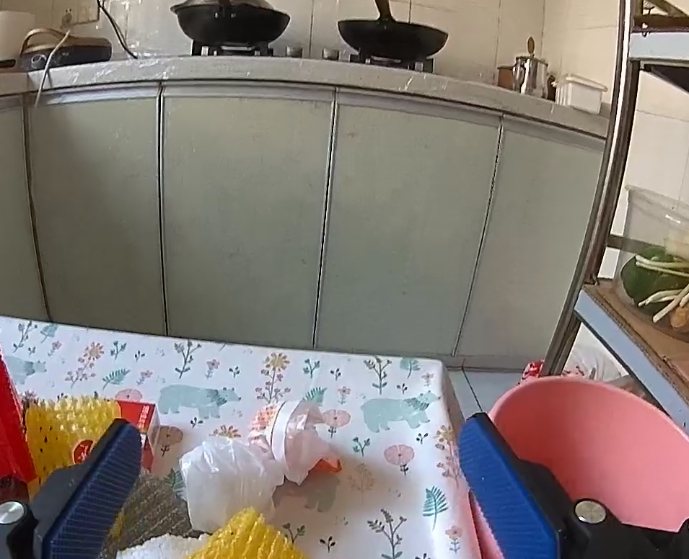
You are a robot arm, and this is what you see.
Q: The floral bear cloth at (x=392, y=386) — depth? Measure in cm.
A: 38.3 cm.
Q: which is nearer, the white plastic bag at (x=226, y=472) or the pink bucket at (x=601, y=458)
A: The white plastic bag.
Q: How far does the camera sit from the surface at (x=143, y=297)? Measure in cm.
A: 108.6 cm.
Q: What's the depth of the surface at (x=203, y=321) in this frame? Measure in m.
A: 1.132 m.
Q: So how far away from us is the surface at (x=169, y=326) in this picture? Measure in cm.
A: 113.1 cm.
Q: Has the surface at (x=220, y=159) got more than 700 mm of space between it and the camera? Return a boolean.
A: True
